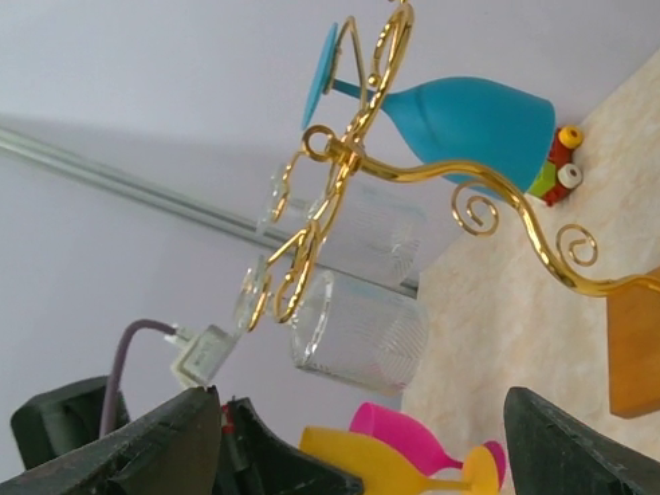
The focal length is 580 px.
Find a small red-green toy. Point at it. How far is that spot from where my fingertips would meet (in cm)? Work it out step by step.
Where the fingertips would meet: pixel (357, 399), depth: about 14.9 cm
Small red-green toy: pixel (560, 175), depth: about 69.4 cm
Ahead = object depth - fingertip depth = 69.4 - 14.9 = 54.5 cm
Right of the fingertips: about 22.8 cm
Down from the fingertips: about -19.3 cm
Straight-line distance = sqrt(ahead^2 + right^2 + down^2) = sqrt(54.5^2 + 22.8^2 + (-19.3)^2) = 62.1 cm
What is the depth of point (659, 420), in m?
0.472
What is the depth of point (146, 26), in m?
0.719
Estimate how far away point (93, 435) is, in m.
0.393
